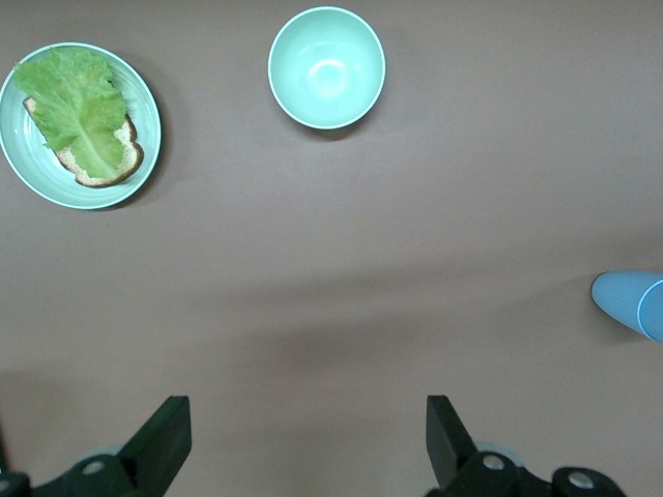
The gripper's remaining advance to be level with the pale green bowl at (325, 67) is 0.36m.
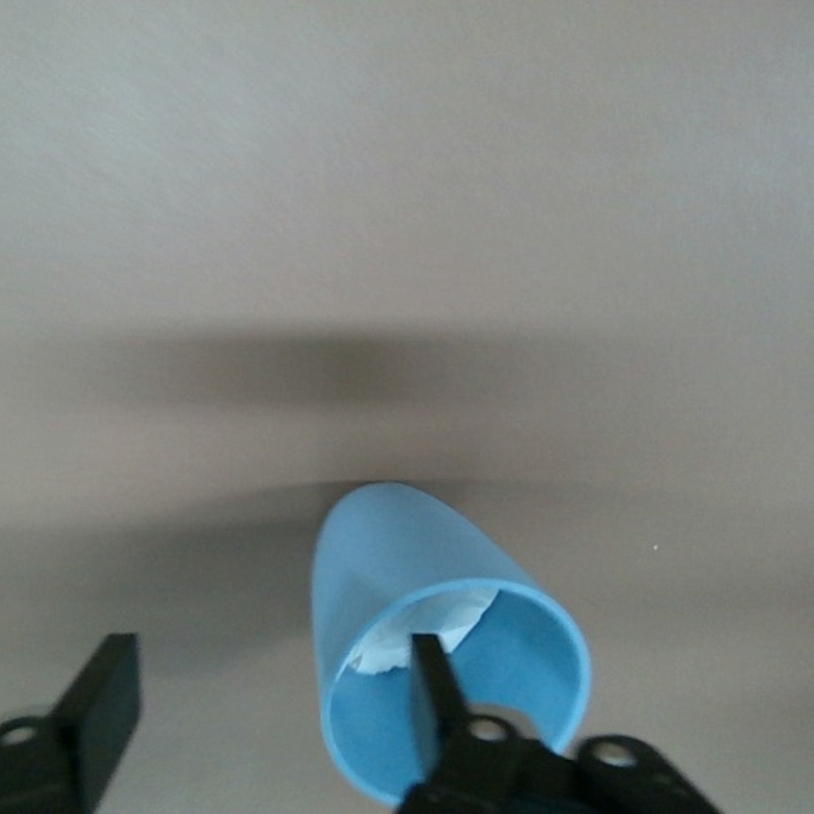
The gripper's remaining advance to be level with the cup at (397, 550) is 0.05m.
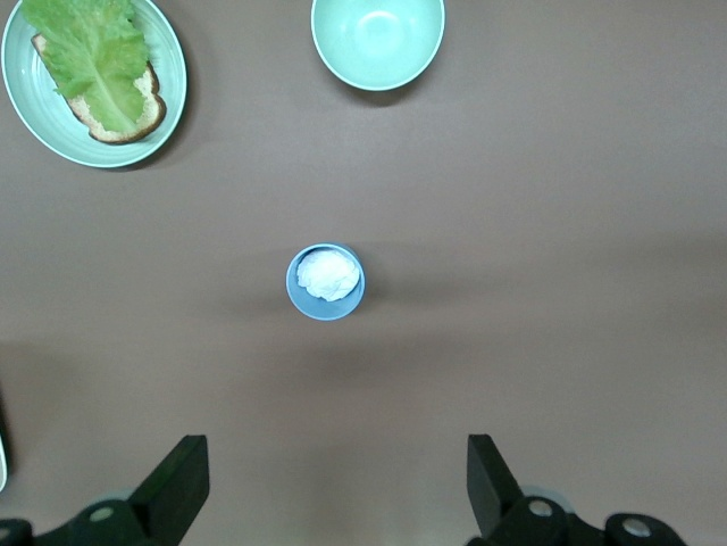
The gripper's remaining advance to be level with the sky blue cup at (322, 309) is 0.34m.
